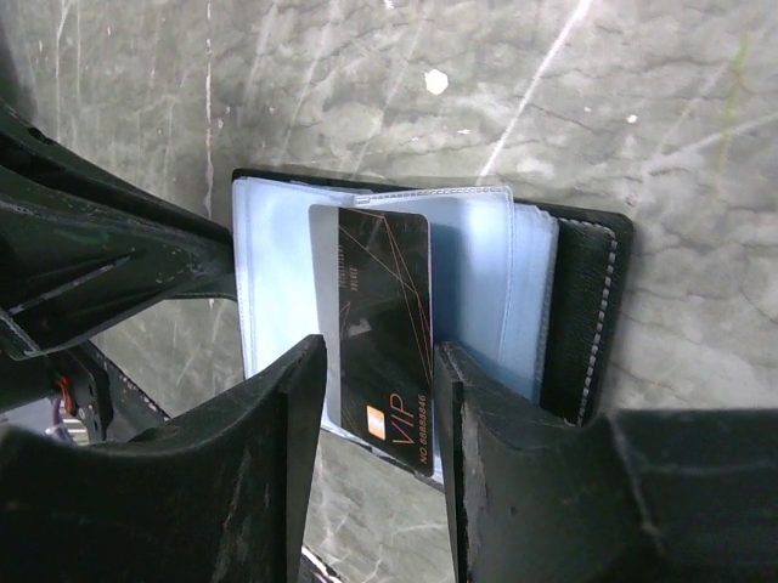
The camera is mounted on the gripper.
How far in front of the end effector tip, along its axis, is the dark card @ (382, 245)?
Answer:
1.9 cm
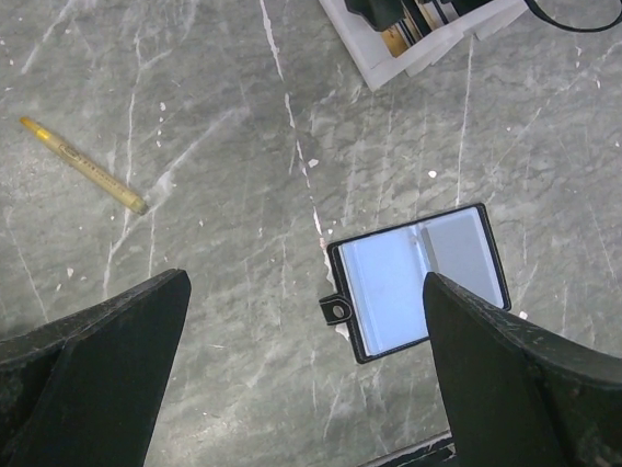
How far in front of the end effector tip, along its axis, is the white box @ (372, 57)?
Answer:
25.6 cm
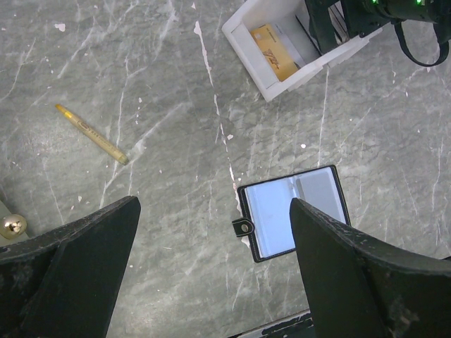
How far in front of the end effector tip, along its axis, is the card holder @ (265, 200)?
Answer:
13.0 cm
